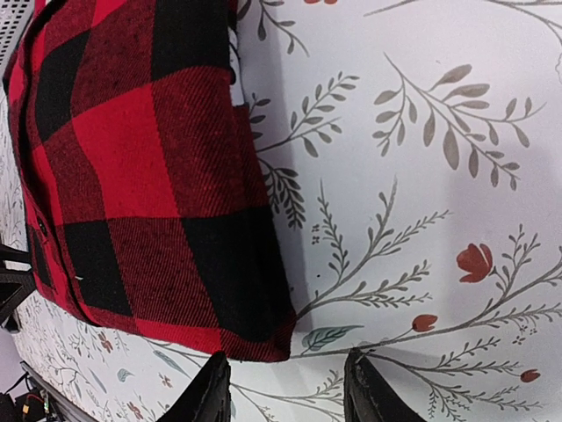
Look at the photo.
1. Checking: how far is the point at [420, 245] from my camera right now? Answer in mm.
83 mm
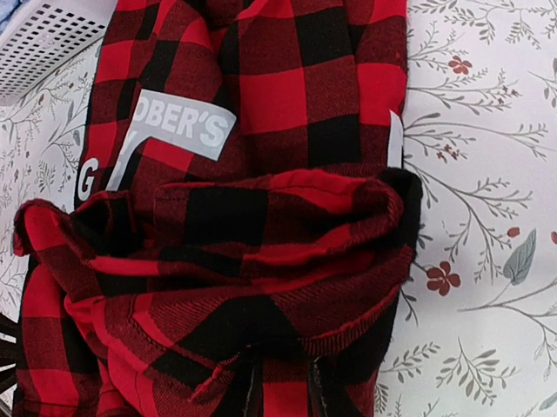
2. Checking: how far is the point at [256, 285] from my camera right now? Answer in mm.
102 mm
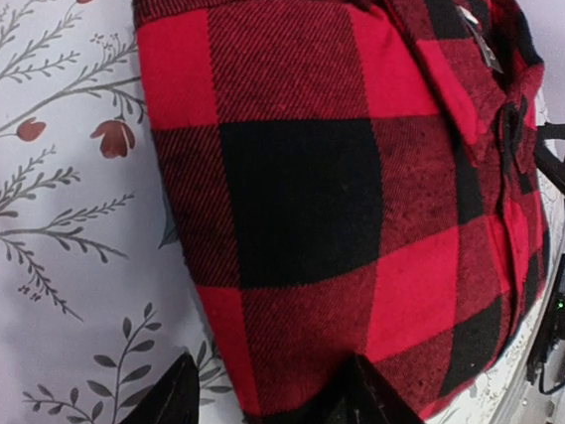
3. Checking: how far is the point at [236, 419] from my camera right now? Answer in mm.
106 mm
